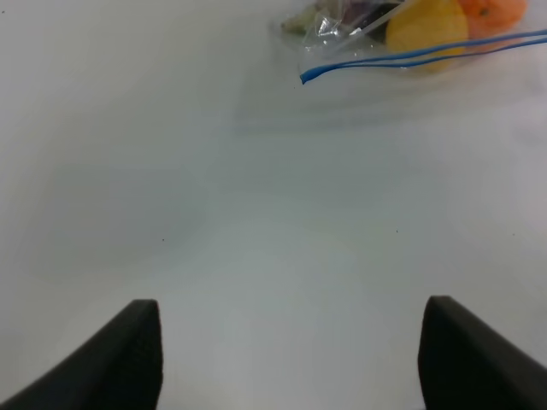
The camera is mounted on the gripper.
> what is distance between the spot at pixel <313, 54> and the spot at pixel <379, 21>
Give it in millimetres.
Somewhere around 71 mm.
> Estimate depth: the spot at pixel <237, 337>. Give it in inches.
Roughly 14.7 in from the viewpoint.
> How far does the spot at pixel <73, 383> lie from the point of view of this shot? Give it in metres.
About 0.085 m.
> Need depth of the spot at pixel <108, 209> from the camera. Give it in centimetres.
The camera is 43.9 cm from the spot at pixel <108, 209>.
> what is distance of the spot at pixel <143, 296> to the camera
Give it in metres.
Roughly 0.392 m.
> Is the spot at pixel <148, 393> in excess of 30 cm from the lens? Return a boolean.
false
